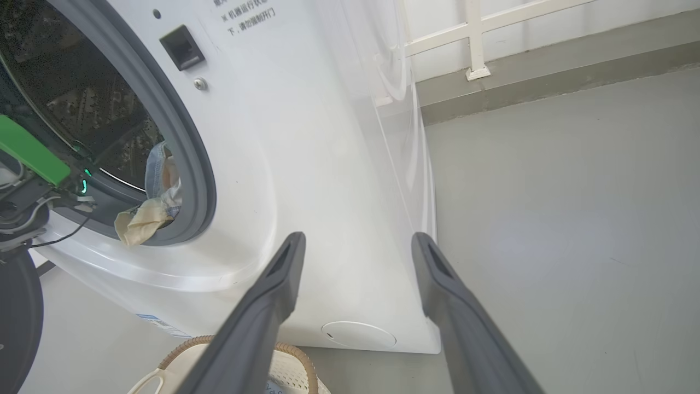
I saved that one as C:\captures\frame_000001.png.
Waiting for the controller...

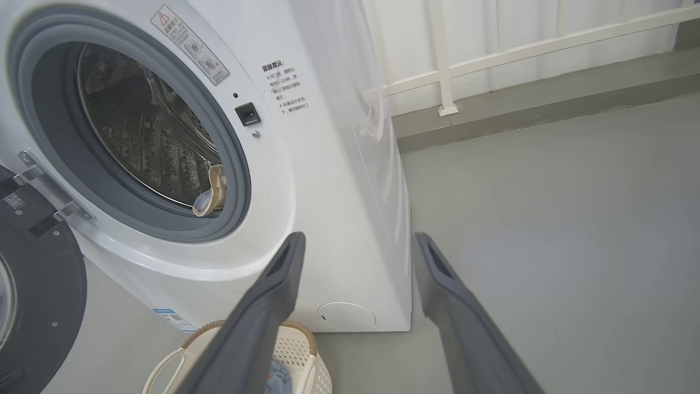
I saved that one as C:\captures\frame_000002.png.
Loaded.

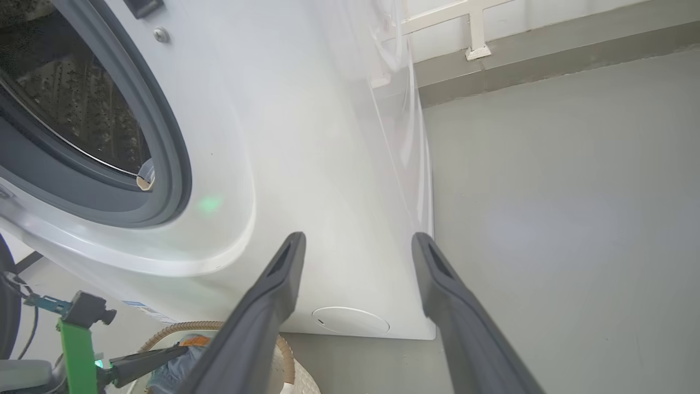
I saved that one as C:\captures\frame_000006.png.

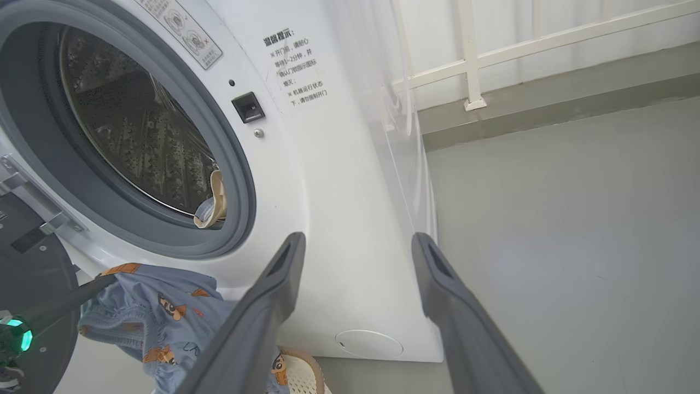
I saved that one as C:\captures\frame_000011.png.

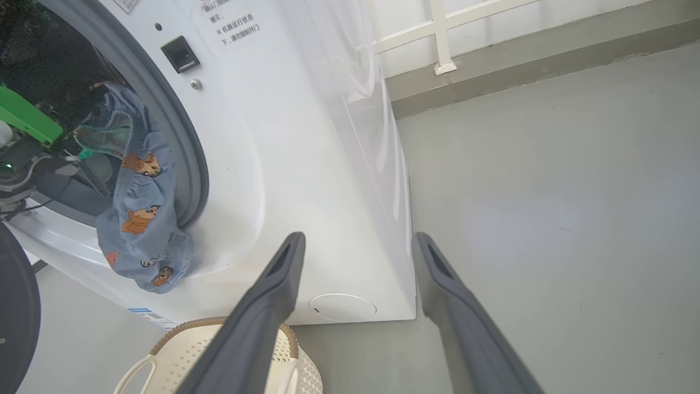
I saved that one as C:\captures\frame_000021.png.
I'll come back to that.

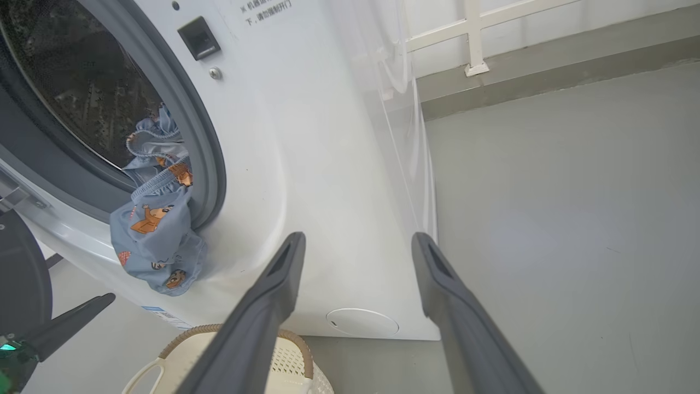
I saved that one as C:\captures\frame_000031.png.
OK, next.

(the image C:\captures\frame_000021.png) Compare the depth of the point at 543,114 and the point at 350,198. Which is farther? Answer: The point at 543,114.
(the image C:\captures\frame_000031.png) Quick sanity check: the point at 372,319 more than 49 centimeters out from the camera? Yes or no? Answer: No.
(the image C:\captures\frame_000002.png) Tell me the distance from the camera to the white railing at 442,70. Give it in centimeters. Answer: 87.0 centimeters.
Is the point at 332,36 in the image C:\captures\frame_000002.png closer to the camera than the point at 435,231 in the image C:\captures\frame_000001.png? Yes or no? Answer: Yes.
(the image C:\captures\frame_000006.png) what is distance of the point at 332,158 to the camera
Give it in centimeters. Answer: 14.8 centimeters.
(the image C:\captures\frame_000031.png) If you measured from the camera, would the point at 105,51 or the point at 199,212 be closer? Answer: The point at 199,212.
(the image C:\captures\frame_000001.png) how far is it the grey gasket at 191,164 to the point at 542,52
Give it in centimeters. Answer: 97.3 centimeters.
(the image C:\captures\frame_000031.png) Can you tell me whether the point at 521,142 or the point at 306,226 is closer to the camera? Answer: The point at 306,226.
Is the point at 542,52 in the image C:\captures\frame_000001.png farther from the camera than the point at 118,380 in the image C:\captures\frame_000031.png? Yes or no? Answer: Yes.
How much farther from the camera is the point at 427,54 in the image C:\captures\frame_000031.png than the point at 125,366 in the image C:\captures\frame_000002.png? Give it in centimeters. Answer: 22.9 centimeters.
